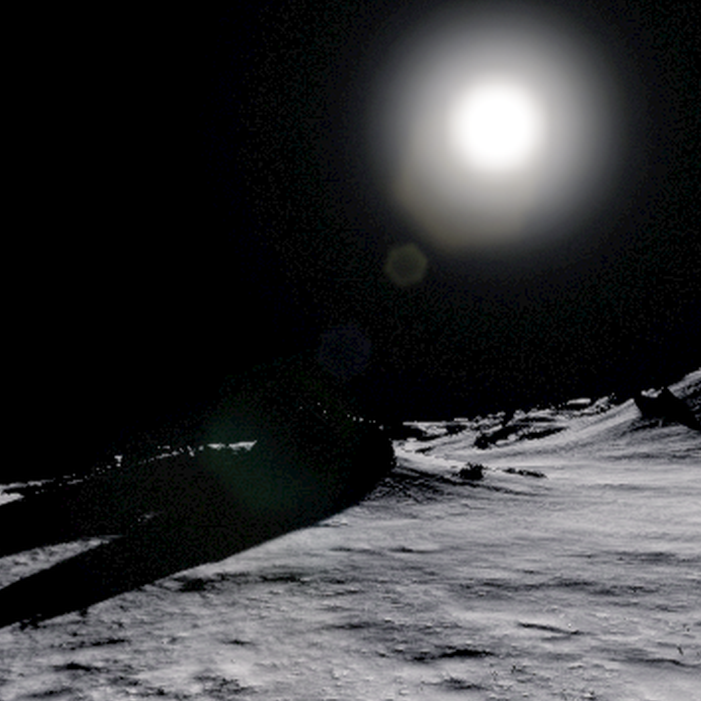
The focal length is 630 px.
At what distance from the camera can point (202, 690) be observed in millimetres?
8040

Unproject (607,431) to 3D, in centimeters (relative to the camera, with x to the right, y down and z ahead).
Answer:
(2944, 920, 7159)

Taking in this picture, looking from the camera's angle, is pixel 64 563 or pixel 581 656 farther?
pixel 64 563

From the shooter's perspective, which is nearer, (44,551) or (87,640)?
(87,640)

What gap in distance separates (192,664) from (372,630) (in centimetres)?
256

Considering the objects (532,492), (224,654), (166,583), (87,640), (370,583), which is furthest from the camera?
(532,492)

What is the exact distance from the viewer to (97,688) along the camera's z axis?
860 cm

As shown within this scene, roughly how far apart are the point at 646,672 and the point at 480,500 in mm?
16528

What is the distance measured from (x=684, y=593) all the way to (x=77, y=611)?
11321 mm

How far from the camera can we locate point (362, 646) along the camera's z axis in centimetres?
905

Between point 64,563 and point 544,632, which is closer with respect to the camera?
point 544,632

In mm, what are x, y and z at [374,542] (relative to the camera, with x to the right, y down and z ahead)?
(676, 4991, 16968)

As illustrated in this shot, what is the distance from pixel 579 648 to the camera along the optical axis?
26.9ft

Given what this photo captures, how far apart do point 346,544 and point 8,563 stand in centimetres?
1016

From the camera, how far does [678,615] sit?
9.39 meters

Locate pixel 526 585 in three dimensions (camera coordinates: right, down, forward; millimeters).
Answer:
(3224, 4248, 11681)

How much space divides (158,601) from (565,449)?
5733 cm

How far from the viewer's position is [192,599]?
13029 millimetres

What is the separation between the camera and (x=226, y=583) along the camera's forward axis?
14023mm

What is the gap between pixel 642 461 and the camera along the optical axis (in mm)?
46278

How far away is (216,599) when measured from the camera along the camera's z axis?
1284 cm

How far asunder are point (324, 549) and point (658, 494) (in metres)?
16.3

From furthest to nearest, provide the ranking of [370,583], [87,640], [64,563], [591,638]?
[64,563]
[370,583]
[87,640]
[591,638]
